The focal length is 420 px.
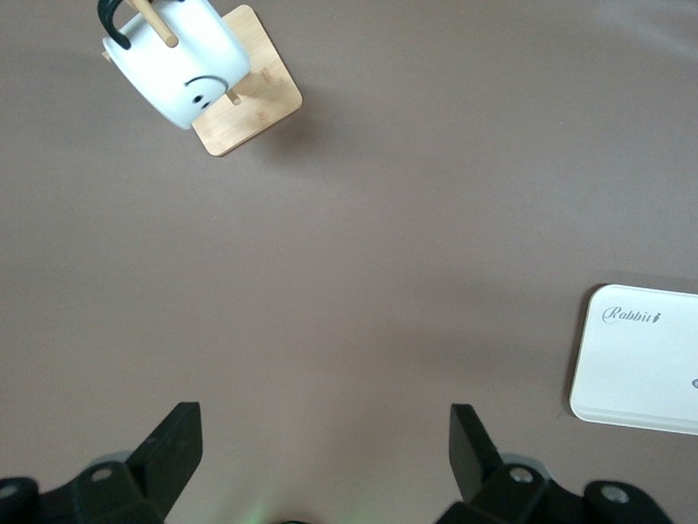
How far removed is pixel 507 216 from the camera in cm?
63.1

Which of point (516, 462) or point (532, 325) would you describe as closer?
point (516, 462)

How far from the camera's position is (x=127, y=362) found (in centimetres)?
67.4

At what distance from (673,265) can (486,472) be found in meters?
0.691

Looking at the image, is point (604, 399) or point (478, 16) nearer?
point (478, 16)

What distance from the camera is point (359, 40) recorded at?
1.981ft

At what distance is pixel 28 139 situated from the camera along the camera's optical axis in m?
0.632

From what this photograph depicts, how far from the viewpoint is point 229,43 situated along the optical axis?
0.337 meters

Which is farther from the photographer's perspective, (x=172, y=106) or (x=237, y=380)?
(x=237, y=380)

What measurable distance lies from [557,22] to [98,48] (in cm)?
66.4

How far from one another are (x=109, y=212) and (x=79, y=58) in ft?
0.742

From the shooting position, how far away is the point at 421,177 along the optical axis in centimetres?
62.7

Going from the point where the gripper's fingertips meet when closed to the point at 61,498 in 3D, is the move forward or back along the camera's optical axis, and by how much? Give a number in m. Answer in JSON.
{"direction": "back", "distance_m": 0.062}

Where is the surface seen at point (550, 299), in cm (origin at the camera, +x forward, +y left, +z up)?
(64.6, -30.3, -5.1)

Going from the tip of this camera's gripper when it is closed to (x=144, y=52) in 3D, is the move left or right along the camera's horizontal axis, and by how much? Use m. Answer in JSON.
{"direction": "left", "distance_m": 0.150}

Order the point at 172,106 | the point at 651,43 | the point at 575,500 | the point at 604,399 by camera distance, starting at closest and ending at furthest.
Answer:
1. the point at 575,500
2. the point at 172,106
3. the point at 651,43
4. the point at 604,399

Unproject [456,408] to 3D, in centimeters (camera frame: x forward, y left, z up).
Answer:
(14.4, -3.6, -4.9)

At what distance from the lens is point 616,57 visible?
599mm

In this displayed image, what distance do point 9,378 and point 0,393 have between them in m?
0.031

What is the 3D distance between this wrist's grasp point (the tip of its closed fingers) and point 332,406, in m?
0.537

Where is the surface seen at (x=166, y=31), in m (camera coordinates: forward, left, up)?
(0.292, 0.130, 0.164)

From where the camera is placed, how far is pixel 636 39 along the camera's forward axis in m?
0.595

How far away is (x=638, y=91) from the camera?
604 mm

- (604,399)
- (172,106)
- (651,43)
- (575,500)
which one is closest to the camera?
(575,500)

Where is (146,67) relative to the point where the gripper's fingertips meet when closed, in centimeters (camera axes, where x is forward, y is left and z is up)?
(16.2, 15.0, 21.7)

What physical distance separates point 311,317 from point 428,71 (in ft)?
1.320

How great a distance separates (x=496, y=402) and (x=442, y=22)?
577mm
